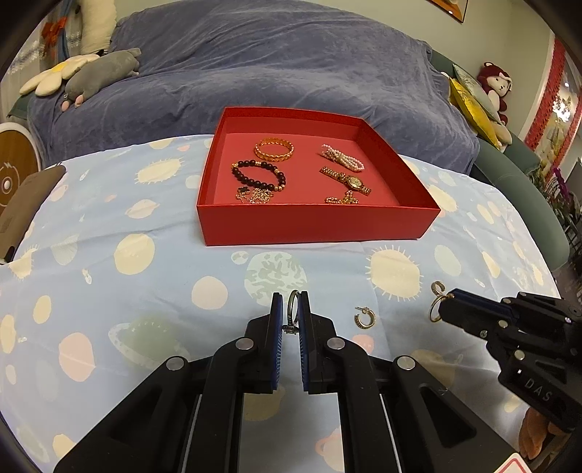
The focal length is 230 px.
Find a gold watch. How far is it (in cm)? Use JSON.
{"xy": [347, 179], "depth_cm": 27.7}
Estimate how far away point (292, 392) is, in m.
0.131
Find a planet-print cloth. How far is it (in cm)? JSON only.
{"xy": [138, 262], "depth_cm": 17.0}
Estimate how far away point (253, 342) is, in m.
0.080
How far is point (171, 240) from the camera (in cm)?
19.0
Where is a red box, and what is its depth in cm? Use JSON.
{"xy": [313, 227], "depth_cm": 19.6}
